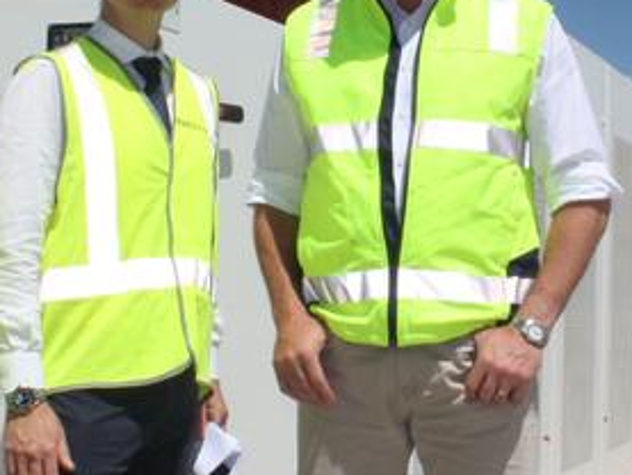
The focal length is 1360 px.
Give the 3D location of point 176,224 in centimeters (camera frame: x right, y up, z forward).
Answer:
(-27, 3, 267)

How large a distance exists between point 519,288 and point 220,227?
1215 millimetres

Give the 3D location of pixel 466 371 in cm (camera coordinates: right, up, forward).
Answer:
(26, -23, 236)

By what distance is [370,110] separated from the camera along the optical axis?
7.96ft

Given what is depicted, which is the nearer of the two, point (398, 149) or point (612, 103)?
point (398, 149)

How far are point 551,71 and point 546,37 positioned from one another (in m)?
0.06

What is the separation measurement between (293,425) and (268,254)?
4.61ft

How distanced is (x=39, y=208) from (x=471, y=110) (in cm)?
78

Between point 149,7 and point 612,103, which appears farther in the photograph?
point 612,103

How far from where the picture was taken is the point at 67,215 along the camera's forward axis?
2.53m

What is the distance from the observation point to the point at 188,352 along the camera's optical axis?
2.65 meters

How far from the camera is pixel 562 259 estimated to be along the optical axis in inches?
94.6

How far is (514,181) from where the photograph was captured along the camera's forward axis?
2.44 meters

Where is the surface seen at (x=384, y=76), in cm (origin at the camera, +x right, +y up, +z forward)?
(12, 29, 243)

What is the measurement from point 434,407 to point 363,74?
1.99 feet

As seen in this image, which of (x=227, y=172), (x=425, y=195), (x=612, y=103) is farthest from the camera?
(x=612, y=103)

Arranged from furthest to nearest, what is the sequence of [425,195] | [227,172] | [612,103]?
[612,103] > [227,172] > [425,195]

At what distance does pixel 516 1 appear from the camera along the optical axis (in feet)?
8.10

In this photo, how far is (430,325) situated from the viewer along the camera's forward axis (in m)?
2.34

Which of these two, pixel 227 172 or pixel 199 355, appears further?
pixel 227 172

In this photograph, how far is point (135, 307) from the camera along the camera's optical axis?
2.55m

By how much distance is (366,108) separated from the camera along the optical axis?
243 centimetres

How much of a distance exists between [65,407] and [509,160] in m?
0.91
